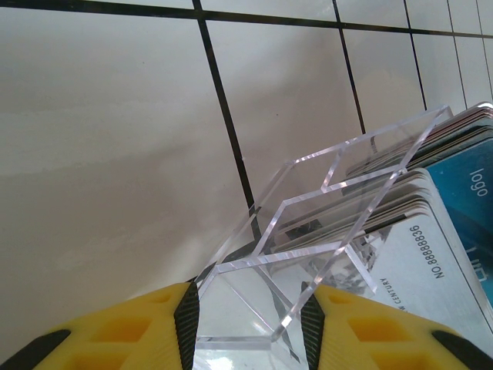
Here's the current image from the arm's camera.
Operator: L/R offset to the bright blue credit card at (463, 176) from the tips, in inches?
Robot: Right 2.9 in
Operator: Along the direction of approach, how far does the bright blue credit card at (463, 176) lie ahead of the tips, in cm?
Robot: 2.5 cm
